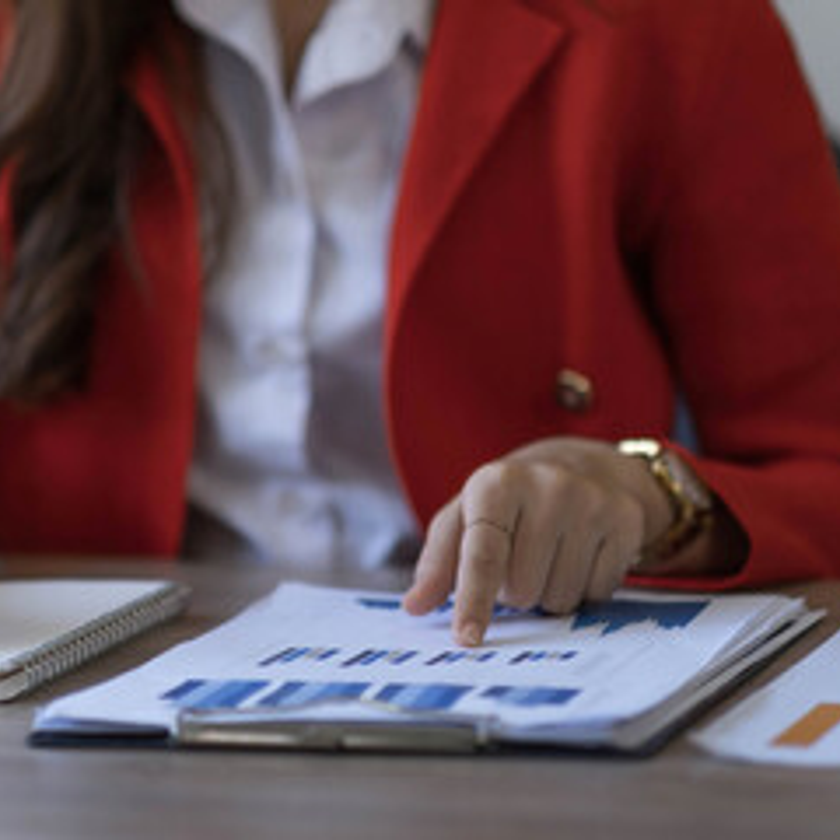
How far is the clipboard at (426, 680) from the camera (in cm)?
134.5
